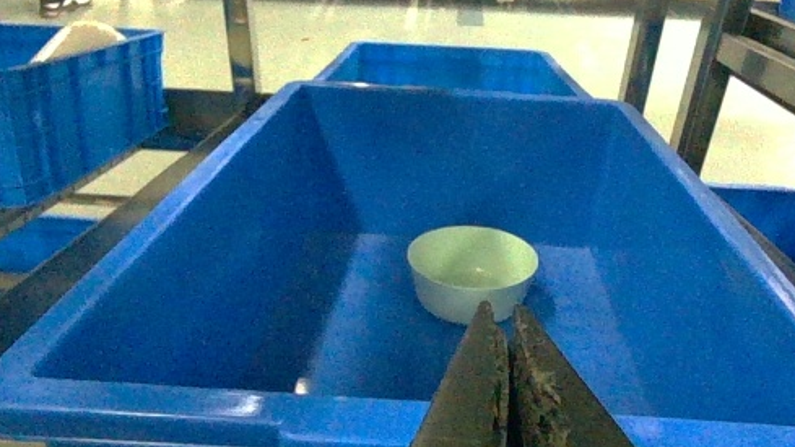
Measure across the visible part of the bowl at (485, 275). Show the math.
Physical span ≈ 11.0 cm
Opposite edges: (413, 275), (532, 275)
Span in pixels = 532 - 413 = 119 px
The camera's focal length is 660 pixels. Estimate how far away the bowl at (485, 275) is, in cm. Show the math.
Depth = focal length × physical span / span in pixels = 660 × 11.0 / 119 = 61.0 cm
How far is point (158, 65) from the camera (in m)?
1.03
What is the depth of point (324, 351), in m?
0.53
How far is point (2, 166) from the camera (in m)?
0.72
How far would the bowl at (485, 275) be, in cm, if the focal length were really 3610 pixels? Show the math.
Depth = focal length × physical span / span in pixels = 3610 × 11.0 / 119 = 333.7 cm
